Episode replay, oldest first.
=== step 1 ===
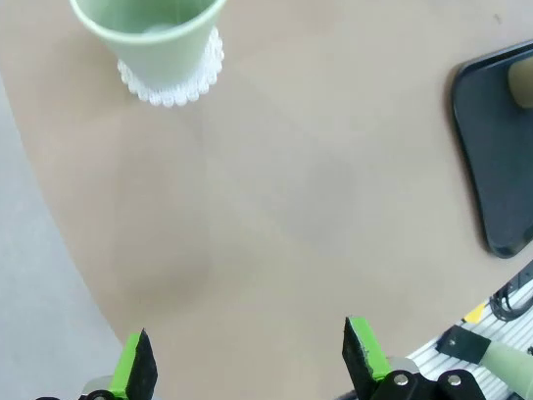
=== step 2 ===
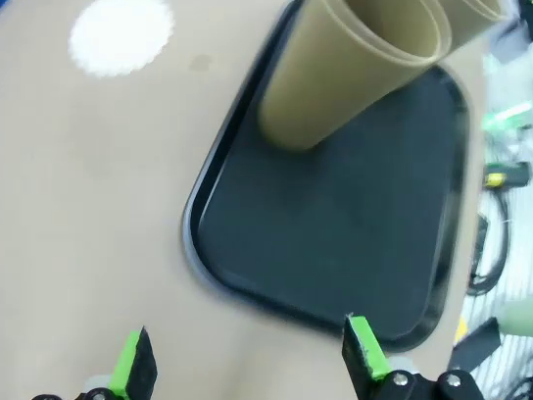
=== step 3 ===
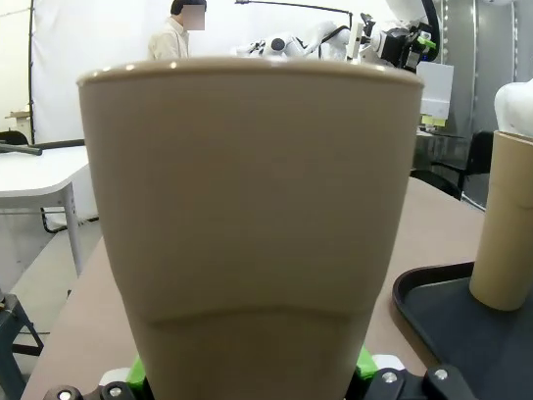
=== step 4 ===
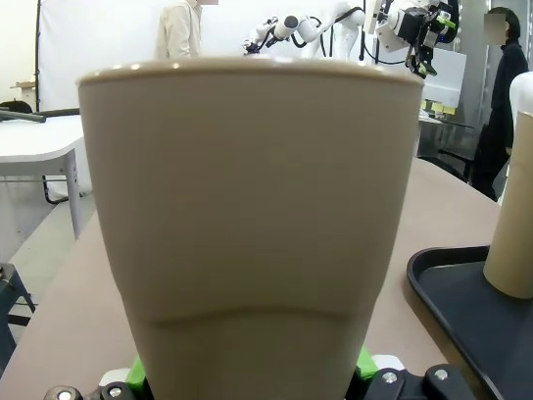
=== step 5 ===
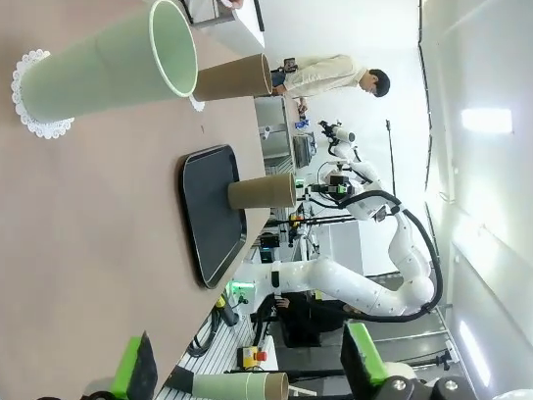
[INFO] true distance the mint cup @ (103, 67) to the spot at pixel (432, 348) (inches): 175.3
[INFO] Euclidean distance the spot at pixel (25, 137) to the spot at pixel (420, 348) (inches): 174.5
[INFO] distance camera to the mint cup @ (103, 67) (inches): 9.6
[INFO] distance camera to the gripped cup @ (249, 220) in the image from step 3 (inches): 2.4
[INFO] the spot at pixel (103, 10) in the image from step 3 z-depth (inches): 85.3
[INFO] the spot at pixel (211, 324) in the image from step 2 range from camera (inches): 10.4
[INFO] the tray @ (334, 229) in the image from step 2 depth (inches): 12.1
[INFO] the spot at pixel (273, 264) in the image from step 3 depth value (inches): 2.5
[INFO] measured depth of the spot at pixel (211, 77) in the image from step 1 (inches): 12.3
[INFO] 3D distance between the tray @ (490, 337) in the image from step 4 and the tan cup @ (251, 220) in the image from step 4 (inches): 9.7
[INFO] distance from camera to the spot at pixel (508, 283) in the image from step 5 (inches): 100.4
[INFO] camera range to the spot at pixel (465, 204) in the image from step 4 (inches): 18.7
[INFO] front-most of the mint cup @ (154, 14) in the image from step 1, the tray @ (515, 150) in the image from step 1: mint cup
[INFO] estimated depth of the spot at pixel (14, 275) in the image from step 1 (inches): 39.1
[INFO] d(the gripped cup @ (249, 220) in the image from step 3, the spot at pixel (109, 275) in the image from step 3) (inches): 12.2
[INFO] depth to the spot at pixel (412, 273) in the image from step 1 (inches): 14.9
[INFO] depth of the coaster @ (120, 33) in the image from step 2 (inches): 11.6
